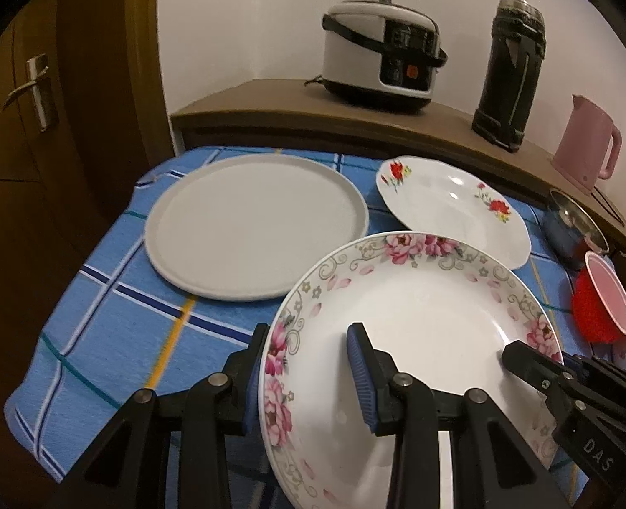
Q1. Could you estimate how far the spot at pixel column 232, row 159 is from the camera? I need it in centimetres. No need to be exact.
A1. 28 cm

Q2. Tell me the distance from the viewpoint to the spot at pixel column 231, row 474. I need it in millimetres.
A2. 87 mm

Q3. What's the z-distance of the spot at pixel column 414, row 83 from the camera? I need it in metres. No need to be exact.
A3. 0.33 m

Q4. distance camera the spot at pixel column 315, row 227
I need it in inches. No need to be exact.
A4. 9 in

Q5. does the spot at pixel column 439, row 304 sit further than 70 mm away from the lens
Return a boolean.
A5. True

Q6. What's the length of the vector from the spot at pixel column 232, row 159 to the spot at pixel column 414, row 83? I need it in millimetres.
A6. 313 mm

